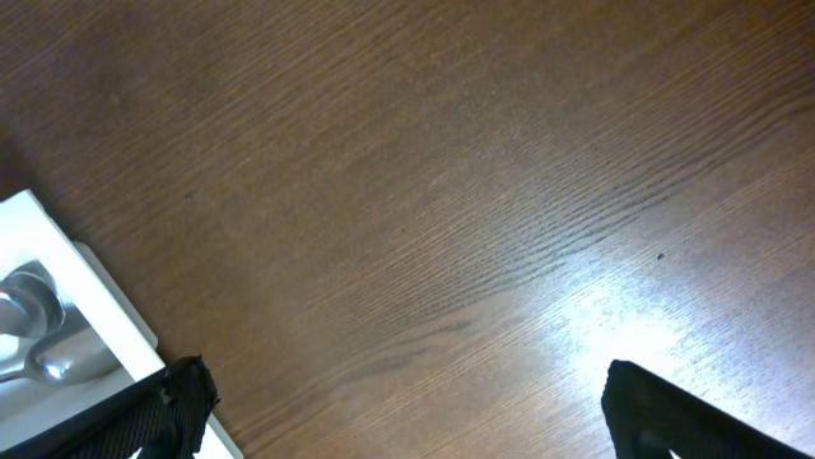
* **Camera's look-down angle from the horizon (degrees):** 77
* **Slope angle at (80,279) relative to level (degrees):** 3
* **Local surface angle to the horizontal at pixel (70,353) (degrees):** 10
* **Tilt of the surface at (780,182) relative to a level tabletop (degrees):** 0
